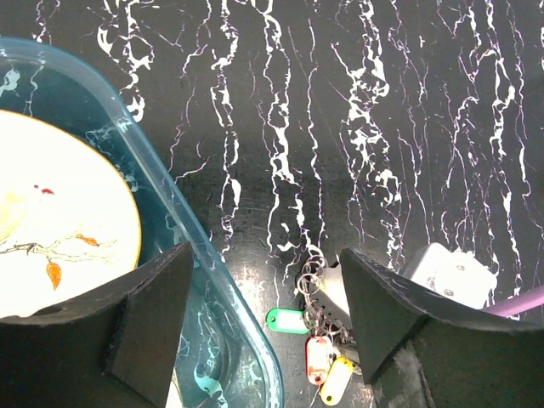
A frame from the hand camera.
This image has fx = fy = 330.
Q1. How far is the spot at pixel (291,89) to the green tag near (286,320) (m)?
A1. Somewhere around 0.251 m.

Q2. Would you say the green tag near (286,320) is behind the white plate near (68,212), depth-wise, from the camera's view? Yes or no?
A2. Yes.

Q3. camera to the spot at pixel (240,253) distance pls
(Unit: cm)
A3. The spot at pixel (240,253) sits about 33.6 cm away.

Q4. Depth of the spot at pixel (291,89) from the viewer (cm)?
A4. 37.4 cm from the camera.

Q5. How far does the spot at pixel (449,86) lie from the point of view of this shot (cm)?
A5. About 44.0 cm from the camera.

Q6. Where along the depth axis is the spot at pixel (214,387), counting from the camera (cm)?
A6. It's about 31.4 cm away.

